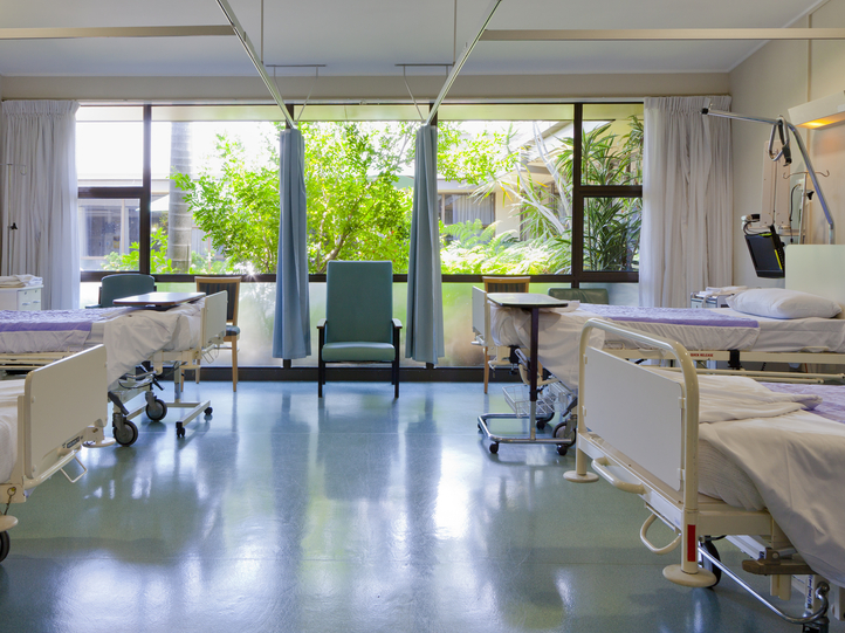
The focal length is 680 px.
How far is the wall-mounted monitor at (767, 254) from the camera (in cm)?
466.0
